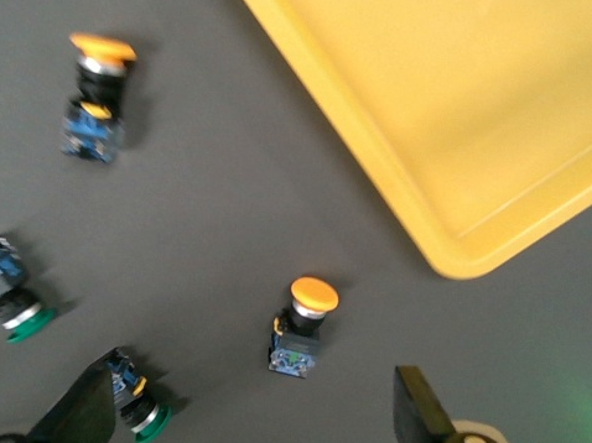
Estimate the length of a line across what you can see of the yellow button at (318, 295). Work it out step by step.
Physical size ~ 3.9 cm
Edge pixels: (293, 283), (338, 305)
Size in the image = sqrt((338 - 293)**2 + (305 - 283)**2) = 50 px
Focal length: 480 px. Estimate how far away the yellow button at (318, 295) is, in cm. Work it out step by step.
Depth = focal length * physical size / size in the image = 480 * 3.9 / 50 = 37.4 cm
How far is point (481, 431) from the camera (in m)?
0.464
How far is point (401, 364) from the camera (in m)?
0.435
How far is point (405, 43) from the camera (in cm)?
33.9
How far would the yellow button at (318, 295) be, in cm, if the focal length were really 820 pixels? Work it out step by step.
Depth = focal length * physical size / size in the image = 820 * 3.9 / 50 = 64.0 cm
